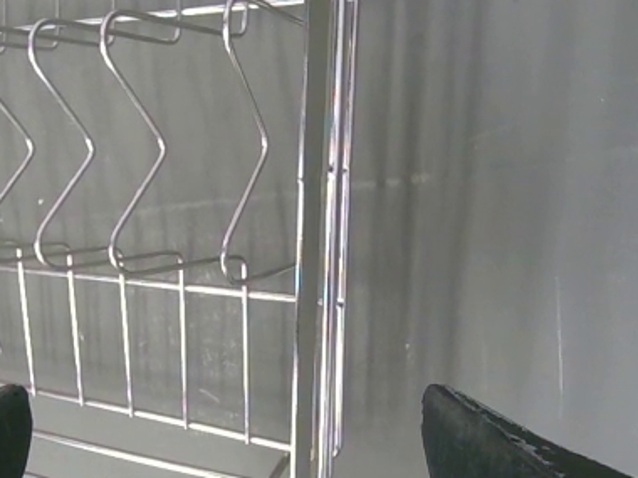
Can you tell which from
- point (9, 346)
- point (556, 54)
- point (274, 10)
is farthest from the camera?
point (9, 346)

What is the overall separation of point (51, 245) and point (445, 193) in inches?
7.75

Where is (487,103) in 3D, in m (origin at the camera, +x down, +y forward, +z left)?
(-0.048, 0.252, -0.060)

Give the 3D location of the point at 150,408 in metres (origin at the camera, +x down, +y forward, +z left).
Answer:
(0.085, 0.315, 0.084)

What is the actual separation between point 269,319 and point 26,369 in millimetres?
152

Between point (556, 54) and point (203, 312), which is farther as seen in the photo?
point (203, 312)

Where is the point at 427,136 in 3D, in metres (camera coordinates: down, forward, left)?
(-0.038, 0.260, -0.040)

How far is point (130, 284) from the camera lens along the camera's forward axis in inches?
12.28

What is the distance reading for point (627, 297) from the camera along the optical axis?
242mm

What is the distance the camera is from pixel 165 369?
0.310 metres

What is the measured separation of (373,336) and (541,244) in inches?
2.89

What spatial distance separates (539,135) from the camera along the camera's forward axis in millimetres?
247

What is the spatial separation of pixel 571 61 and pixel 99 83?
0.199 m

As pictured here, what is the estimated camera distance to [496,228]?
25.5cm

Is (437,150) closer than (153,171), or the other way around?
(437,150)

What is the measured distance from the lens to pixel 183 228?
0.299 metres

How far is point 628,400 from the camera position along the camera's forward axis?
24.5cm

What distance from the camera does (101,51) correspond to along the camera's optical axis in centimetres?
29.9

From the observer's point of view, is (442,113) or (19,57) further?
(19,57)

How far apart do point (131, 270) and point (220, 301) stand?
46 mm

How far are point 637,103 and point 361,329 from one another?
0.126 meters

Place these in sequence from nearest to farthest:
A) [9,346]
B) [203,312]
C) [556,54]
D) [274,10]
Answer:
[556,54], [274,10], [203,312], [9,346]

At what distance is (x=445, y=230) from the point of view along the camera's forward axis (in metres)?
0.261
